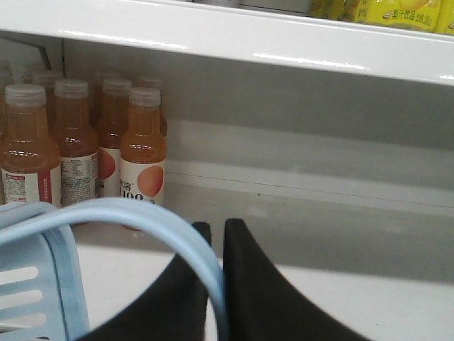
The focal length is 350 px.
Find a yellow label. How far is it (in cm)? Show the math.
Location: (413, 14)
Edges: (355, 15), (438, 15)
Size in the image = 438 - 355 = 83 px
Actual size ≈ 7.3 cm
Distance from the camera = focal length * actual size / size in the image = 350 * 7.3 / 83 = 30.8 cm
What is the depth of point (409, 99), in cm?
59.1
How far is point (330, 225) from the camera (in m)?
0.597
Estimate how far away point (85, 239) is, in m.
0.480
